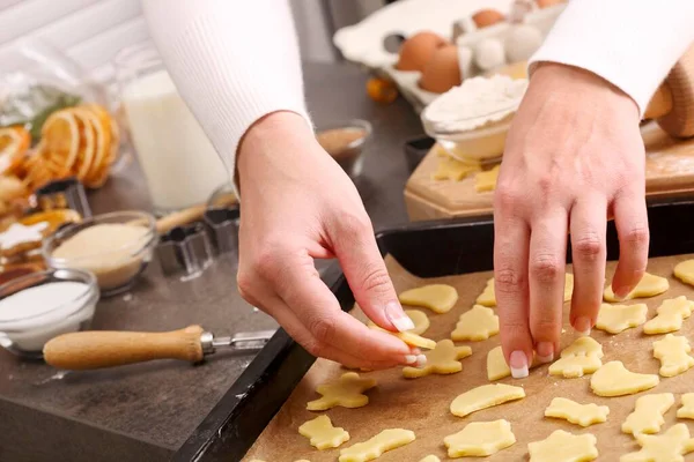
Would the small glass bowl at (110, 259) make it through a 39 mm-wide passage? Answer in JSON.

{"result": false}

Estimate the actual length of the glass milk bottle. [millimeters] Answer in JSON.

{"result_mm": 150}

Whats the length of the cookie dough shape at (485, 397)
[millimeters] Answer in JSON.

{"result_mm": 45}

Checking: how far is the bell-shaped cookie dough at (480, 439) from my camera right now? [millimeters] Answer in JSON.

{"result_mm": 792}

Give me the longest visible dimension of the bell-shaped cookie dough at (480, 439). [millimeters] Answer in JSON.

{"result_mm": 40}

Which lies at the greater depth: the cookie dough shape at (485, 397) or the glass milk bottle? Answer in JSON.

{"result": "glass milk bottle"}

